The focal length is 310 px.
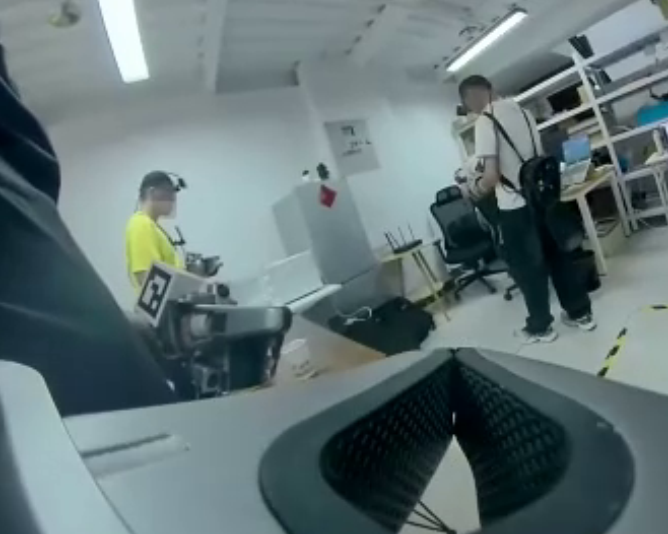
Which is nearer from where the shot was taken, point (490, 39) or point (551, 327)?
point (551, 327)

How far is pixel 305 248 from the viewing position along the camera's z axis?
2.548m

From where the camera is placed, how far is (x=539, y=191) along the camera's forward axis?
126.6 cm

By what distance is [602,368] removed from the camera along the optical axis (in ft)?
3.577

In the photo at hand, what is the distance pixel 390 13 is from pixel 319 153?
151.5cm

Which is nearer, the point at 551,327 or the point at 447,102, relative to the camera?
the point at 551,327

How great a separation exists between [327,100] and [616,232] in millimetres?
3184

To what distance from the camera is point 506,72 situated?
123.26 inches

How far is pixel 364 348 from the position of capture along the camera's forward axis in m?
0.859

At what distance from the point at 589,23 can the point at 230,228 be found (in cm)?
440.6

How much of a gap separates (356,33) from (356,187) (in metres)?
1.589

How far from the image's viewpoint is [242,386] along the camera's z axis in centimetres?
37.6

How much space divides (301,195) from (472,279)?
6.086 feet

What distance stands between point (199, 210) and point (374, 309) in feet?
5.680

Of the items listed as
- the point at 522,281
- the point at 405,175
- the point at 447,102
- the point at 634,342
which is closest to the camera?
the point at 634,342

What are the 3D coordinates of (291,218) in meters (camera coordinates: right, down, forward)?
(-0.353, -0.385, 2.602)

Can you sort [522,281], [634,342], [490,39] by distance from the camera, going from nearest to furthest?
[634,342]
[522,281]
[490,39]

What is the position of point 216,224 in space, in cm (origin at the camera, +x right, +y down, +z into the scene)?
(-103.1, -33.8, 280.1)

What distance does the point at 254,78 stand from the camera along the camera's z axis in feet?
9.634

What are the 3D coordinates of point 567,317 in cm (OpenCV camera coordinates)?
(136.9, 38.4, 153.5)

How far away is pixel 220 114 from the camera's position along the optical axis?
2822 mm

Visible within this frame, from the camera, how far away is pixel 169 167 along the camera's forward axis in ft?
8.808

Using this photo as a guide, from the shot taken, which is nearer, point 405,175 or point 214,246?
point 214,246
